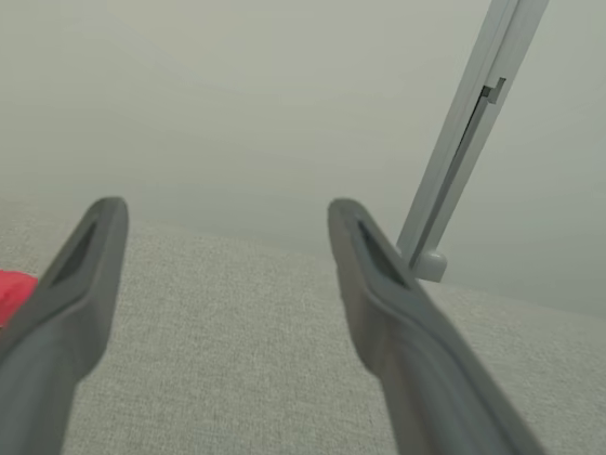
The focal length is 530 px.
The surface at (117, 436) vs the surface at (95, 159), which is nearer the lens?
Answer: the surface at (117, 436)
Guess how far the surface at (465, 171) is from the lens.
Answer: ~0.742 metres
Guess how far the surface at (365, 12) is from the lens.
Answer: ~0.627 metres
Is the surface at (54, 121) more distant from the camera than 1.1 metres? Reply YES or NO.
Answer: NO
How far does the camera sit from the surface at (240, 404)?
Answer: ~0.301 metres
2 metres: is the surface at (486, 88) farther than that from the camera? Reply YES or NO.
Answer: NO
